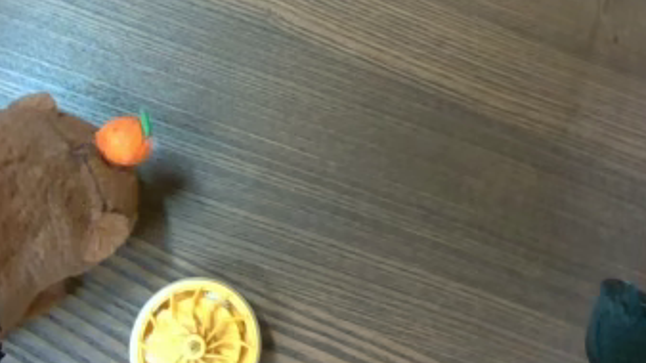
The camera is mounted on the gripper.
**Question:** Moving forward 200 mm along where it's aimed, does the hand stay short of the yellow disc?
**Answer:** no

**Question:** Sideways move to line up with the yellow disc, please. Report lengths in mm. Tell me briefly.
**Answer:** Just about 39 mm to the left.

